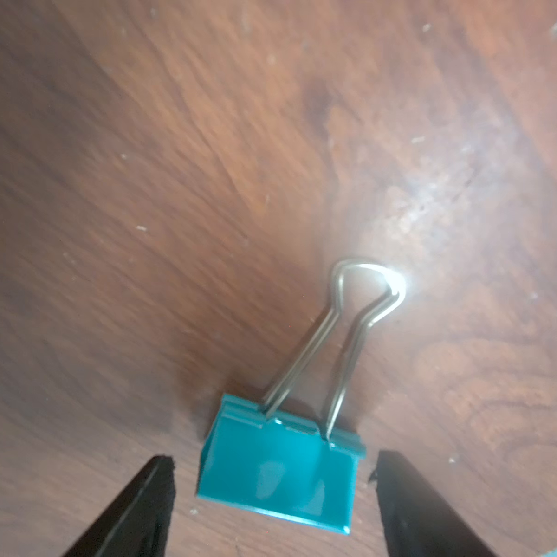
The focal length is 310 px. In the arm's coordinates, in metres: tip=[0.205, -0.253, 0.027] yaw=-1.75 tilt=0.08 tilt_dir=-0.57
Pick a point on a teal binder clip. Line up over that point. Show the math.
Teal binder clip: pixel (279, 476)
Where the gripper would land: (278, 436)
Offset right in the image ~ 0.000 m
Offset up in the image ~ -0.010 m
Image right, in the arm's axes = (cos(yaw), sin(yaw)) = (cos(-1.75), sin(-1.75)) = (-0.178, -0.984)
Image up, in the arm's axes = (-sin(yaw), cos(yaw)) = (0.984, -0.178)
Move = offset right * image right + offset up * image up = 0.000 * (-0.178, -0.984) + (-0.010) * (0.984, -0.178) = (-0.010, 0.002) m
New position = tip + move = (0.205, -0.253) + (-0.010, 0.002) = (0.195, -0.251) m
Length of the move = sqrt((-0.010)**2 + 0.002**2) = 0.010 m
Already lined up (within 0.02 m)? 0.010 < 0.02, so yes
